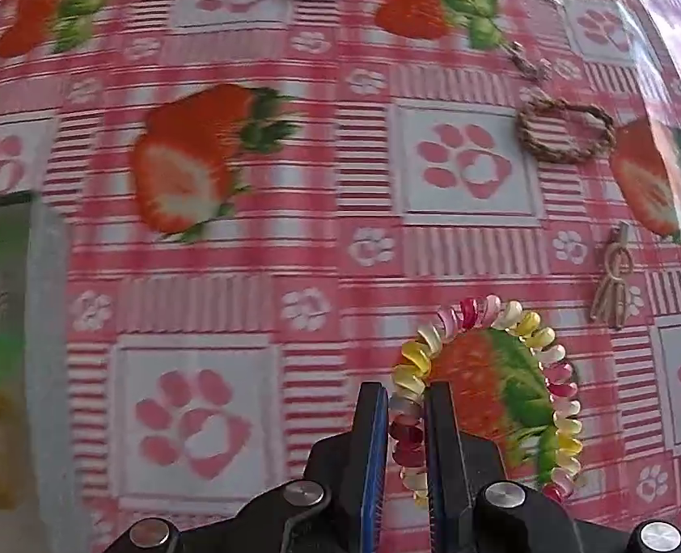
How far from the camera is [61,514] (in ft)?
0.50

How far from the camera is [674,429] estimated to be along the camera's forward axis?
19.9cm

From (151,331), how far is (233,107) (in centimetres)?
11.7

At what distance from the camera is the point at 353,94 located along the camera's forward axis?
0.25 m

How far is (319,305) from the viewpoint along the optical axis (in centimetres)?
21.0

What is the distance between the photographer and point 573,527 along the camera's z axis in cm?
6.6

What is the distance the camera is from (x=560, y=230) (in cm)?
23.0

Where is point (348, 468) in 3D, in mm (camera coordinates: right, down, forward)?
(1, 36, 89)

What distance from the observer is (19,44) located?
0.818ft

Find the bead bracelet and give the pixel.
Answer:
(530,363)

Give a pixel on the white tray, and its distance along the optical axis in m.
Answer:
(51, 363), 0.178 m

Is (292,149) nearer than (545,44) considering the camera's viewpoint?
Yes

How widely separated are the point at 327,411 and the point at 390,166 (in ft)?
0.39

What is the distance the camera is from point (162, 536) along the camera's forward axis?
7.1 centimetres

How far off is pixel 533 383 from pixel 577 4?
274 millimetres

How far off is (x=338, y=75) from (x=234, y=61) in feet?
0.19

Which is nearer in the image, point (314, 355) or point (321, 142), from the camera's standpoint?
point (314, 355)

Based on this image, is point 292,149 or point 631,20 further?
point 631,20

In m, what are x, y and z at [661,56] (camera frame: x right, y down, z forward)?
(0.229, -0.162, 0.283)
